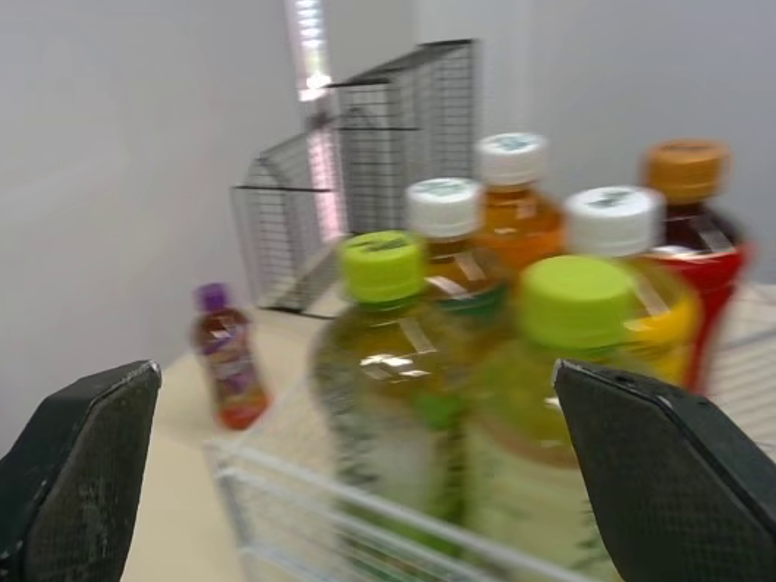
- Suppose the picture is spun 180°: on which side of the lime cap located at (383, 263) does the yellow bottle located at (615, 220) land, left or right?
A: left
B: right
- A
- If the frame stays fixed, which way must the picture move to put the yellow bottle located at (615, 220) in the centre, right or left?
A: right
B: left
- B
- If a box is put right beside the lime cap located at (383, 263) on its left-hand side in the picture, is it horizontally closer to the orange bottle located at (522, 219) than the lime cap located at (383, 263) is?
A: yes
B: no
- B
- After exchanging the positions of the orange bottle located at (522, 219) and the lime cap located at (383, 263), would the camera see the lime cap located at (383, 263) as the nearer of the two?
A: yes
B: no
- B
